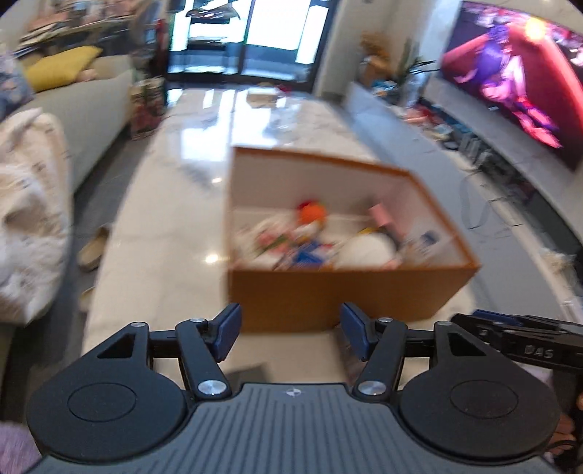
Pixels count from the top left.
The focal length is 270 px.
**Distance of pixel (364, 109) relative to the open orange-brown cardboard box at pixel (328, 292)? Answer in a sentence.**
The vector from the open orange-brown cardboard box at pixel (328, 292) to pixel (364, 109) has a length of 234.6 cm.

**What's the distance from my viewpoint to the open orange-brown cardboard box at pixel (328, 292)? Answer in a sentence.**
In this image, the depth of the open orange-brown cardboard box at pixel (328, 292) is roughly 25.0 cm.

**what is distance of pixel (262, 123) to the camera
Answer in a sentence.**
The camera is separated from pixel (262, 123) by 71.6 cm.

**Give me the depth of pixel (419, 199). Answer in a sentence.**
The distance from the camera to pixel (419, 199) is 40.4 cm.

